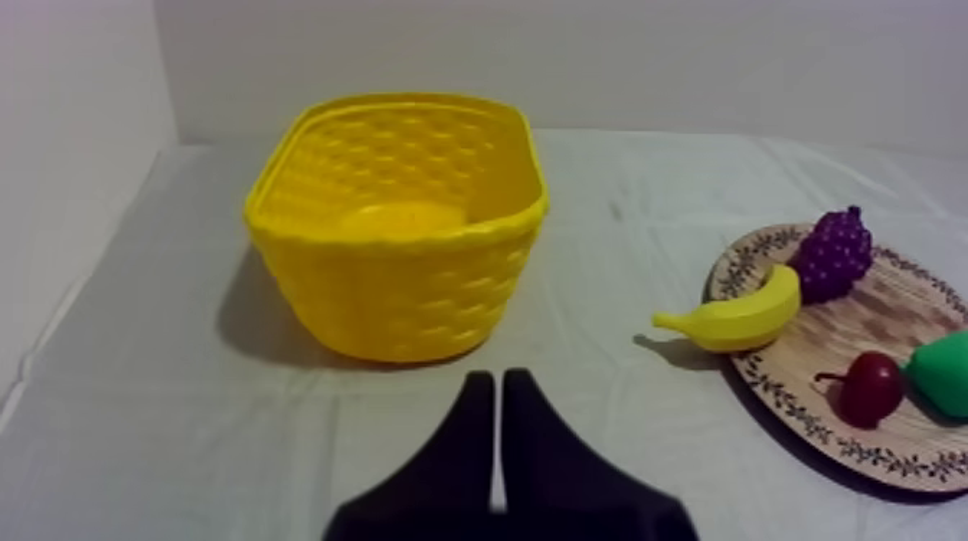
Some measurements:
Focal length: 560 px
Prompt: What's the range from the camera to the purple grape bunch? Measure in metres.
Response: 0.422

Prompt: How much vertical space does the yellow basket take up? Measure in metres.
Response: 0.114

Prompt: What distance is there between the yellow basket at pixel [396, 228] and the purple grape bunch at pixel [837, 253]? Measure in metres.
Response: 0.402

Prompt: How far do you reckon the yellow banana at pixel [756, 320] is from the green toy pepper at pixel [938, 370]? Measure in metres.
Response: 0.169

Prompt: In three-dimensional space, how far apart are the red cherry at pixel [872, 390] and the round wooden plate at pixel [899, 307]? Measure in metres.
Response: 0.185

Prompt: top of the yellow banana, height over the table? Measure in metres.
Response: 0.047

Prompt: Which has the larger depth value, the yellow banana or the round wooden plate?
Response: round wooden plate

